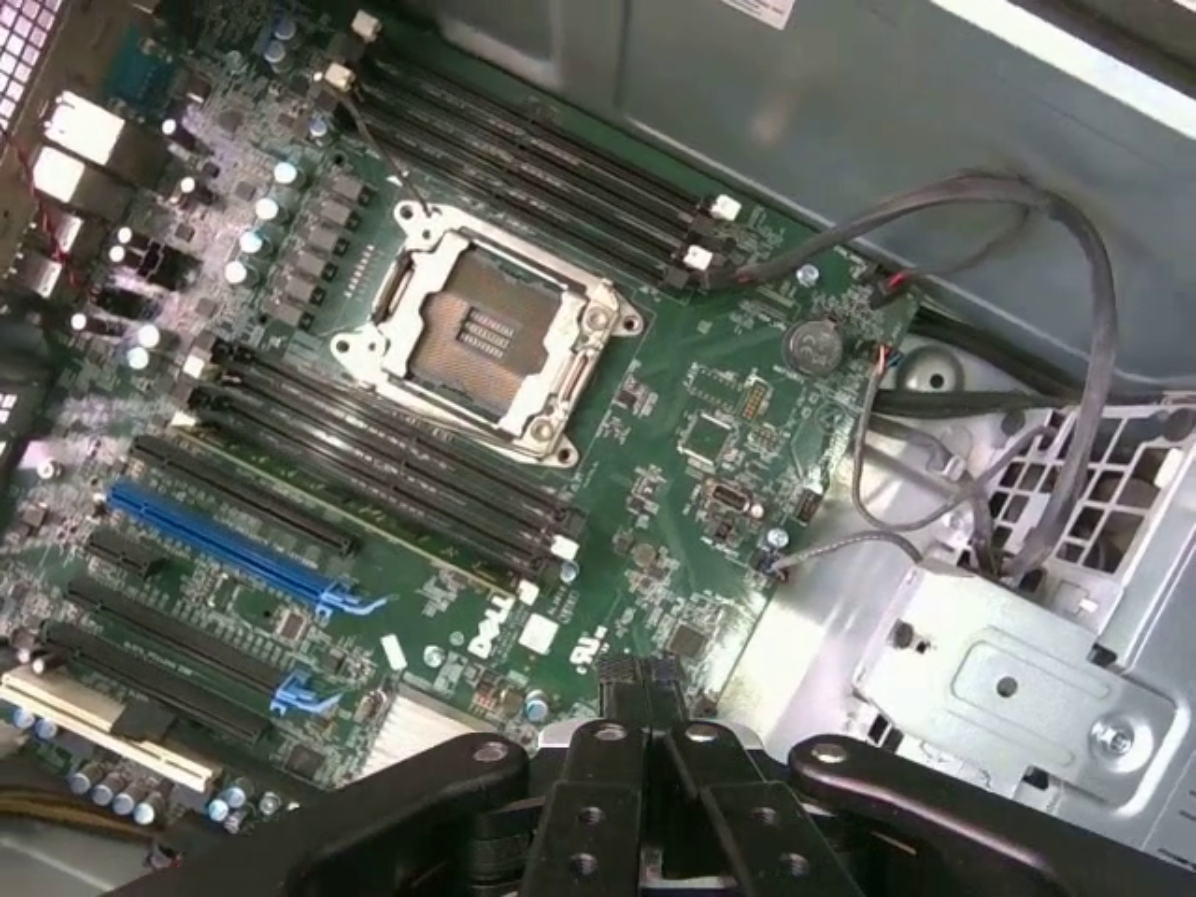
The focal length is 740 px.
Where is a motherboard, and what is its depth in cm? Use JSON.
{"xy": [404, 434], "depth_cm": 27.8}
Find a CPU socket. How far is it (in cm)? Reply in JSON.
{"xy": [488, 331], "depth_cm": 28.1}
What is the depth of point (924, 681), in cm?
20.9
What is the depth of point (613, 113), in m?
0.270
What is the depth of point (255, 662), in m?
0.286
